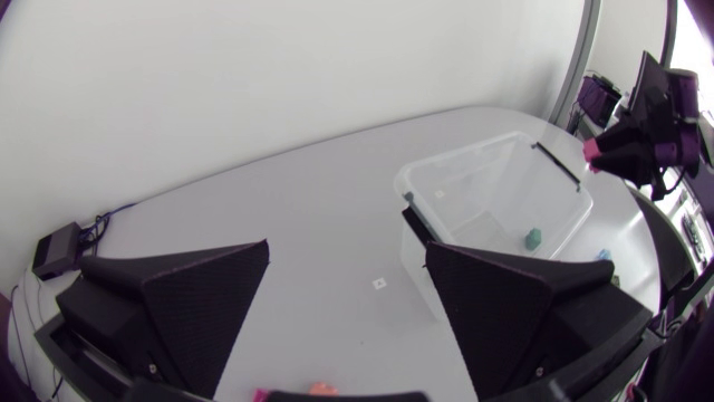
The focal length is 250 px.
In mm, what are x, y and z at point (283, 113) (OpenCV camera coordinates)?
(-140, -154, 541)

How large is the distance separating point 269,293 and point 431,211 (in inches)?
10.63

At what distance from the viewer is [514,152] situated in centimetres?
37.6

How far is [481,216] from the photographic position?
0.453m

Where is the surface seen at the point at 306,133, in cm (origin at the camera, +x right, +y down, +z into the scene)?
(-9.8, -11.8, 60.1)

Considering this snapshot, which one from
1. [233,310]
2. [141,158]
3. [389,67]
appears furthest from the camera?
[389,67]

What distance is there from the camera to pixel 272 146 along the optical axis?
1.914 ft

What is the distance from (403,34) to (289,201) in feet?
1.532

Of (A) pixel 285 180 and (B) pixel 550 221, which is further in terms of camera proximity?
(A) pixel 285 180

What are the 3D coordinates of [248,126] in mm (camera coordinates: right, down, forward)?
(-216, -122, 519)

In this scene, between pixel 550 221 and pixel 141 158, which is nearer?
pixel 550 221

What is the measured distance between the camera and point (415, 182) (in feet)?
0.990

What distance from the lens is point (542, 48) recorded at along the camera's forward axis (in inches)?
30.61

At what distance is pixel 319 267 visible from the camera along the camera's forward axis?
0.388 metres

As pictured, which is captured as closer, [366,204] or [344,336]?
[344,336]

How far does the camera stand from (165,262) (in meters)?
0.053

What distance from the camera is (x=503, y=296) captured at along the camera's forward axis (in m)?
0.052

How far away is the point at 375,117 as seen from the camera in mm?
664

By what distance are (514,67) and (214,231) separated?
1.138 m

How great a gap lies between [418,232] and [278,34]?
0.427 meters

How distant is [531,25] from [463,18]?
45.3 cm

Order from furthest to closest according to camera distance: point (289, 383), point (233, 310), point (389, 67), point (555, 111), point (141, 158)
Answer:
point (555, 111) → point (389, 67) → point (141, 158) → point (289, 383) → point (233, 310)

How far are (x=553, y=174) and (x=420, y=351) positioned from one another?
34.5cm
